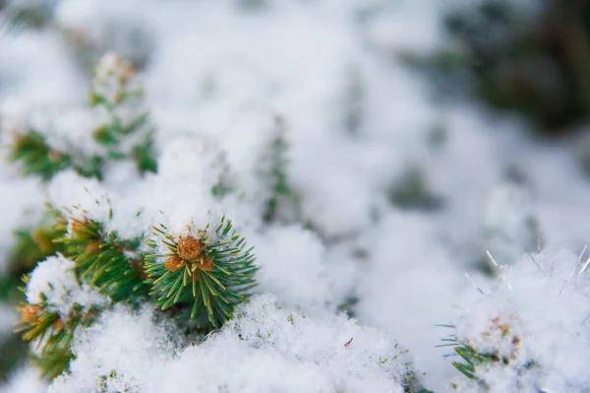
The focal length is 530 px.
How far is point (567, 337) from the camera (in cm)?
14.0
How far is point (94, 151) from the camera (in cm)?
19.7
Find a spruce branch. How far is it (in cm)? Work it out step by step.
Pixel: (121, 112)
Opposite edges: (105, 55), (140, 170)
Span in pixels = sqrt((140 - 105)**2 + (170 - 55)**2) = 120 px
True span ~ 4.5 cm
Distance = focal length * true span / span in pixels = 530 * 4.5 / 120 = 19.9 cm
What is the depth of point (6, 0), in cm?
24.3
